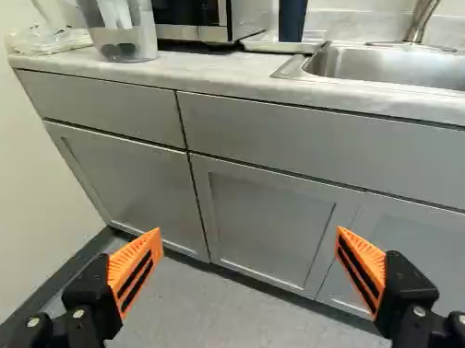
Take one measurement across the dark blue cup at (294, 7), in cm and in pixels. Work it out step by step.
Physical size ≈ 7.8 cm
Edges: (279, 7), (307, 8)
Size in pixels = √((307 − 279)² + (8 − 7)²) = 28 px
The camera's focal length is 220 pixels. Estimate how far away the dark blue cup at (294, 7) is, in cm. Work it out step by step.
Distance from the camera = focal length × physical size / size in pixels = 220 × 7.8 / 28 = 61.3 cm
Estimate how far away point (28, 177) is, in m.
0.790
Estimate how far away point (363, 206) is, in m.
0.504
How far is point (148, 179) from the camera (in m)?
0.756
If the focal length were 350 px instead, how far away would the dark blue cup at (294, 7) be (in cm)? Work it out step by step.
Distance from the camera = focal length × physical size / size in pixels = 350 × 7.8 / 28 = 97.5 cm
